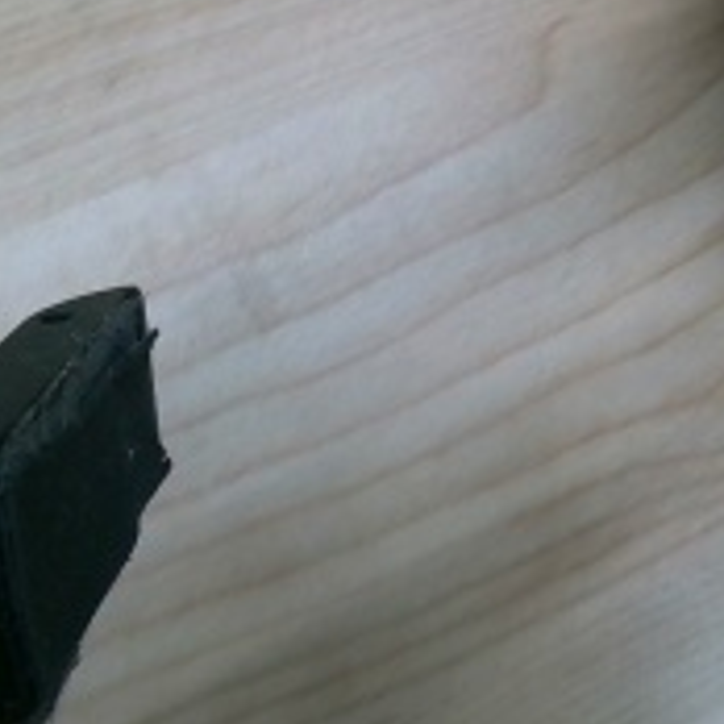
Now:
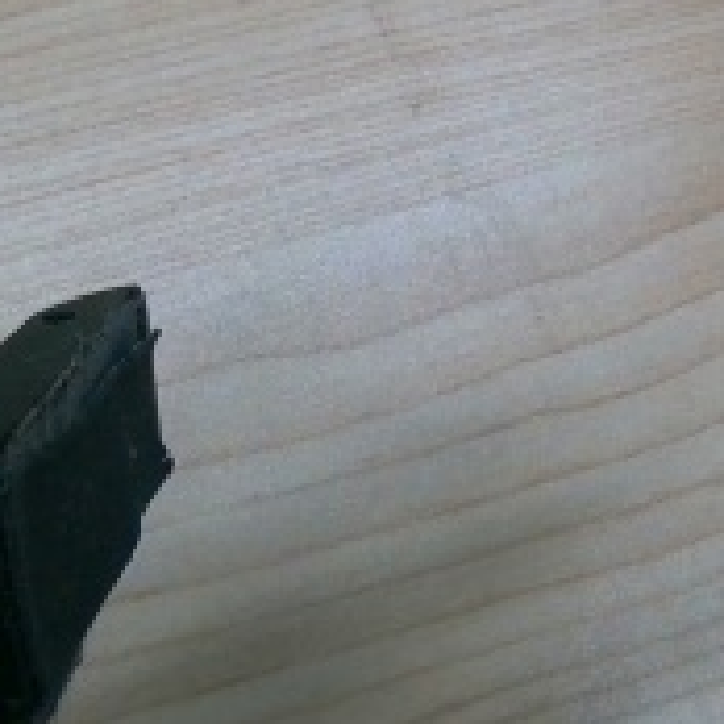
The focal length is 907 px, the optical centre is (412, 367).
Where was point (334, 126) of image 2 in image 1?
[21, 115]
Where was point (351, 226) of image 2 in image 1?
[39, 221]
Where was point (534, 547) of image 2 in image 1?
[239, 542]
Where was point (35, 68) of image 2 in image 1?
out of view
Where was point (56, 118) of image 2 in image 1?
out of view
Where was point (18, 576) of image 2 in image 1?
on the gripper
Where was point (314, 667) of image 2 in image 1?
hidden
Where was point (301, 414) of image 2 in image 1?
out of view
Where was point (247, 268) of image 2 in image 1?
out of view
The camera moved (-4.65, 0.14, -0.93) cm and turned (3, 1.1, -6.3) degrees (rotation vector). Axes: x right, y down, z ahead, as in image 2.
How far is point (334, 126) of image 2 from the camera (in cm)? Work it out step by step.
In image 1: (21, 115)
Lens distortion: small
With the camera's turn undone = (21, 115) rotated by (-3, -1.1, 6.3) degrees = (33, 122)
Disparity in x = 33 - 334 = -301 px
Pixels from centre = 33 - 412 = -379 px
Depth = (focal length * move right - pixels from centre * move ahead) / disparity = (907 * (-4.65) - (-379) * (-0.93)) / (-301) = (-4217.55 - 352.47) / (-301) = -4570.02 / (-301) = 15.2 cm
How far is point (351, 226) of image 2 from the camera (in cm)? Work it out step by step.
In image 1: (39, 221)
Lens distortion: small
With the camera's turn undone = (39, 221) rotated by (-3, -1.1, 6.3) degrees = (37, 227)
Disparity in x = 37 - 351 = -314 px
Pixels from centre = 37 - 412 = -375 px
Depth = (focal length * move right - pixels from centre * move ahead) / disparity = (907 * (-4.65) - (-375) * (-0.93)) / (-314) = (-4217.55 - 348.75) / (-314) = -4566.3 / (-314) = 14.5 cm
